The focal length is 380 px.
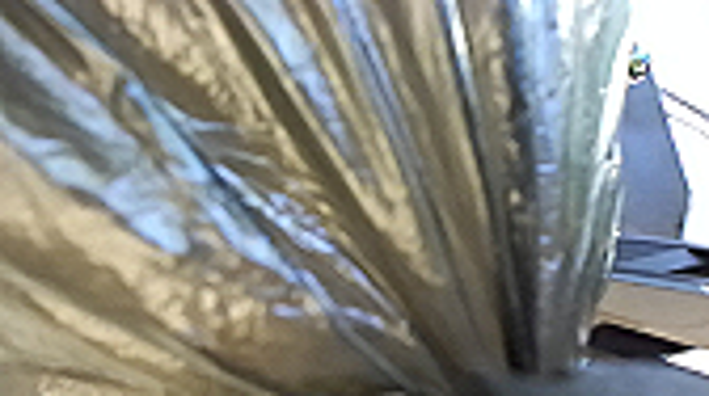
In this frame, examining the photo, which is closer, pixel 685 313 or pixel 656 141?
pixel 685 313

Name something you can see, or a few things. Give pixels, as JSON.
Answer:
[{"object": "shiny trash bag", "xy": [314, 200]}]

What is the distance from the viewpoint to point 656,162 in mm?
558

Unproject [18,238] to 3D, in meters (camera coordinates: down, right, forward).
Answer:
(0.009, -0.076, 0.087)

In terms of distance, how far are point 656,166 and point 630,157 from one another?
34mm

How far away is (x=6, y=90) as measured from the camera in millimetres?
85

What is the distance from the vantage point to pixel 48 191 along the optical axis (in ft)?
0.286

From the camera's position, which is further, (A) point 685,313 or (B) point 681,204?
(B) point 681,204

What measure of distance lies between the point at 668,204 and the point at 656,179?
0.045 meters

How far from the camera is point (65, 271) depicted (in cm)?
9.1

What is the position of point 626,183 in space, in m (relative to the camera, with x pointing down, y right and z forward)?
(-0.022, 0.400, 0.563)

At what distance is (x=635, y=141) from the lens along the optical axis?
0.563m

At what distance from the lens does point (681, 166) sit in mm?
610

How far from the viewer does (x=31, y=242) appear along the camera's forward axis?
8.8 cm

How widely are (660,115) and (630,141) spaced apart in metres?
0.064

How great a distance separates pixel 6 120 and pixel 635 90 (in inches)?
28.90

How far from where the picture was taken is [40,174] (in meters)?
0.087
